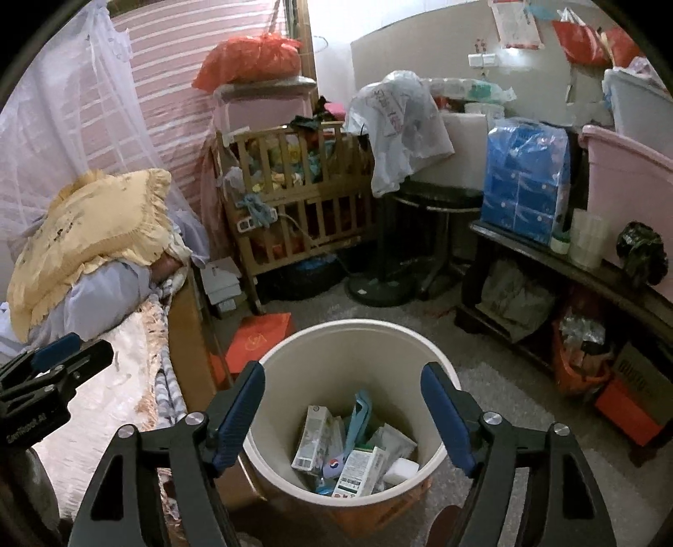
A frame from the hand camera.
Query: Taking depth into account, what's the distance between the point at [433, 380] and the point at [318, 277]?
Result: 1169 millimeters
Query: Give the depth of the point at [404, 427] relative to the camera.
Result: 431 millimeters
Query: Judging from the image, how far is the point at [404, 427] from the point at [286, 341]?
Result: 275 millimeters
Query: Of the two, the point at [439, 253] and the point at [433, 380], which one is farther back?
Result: the point at [439, 253]
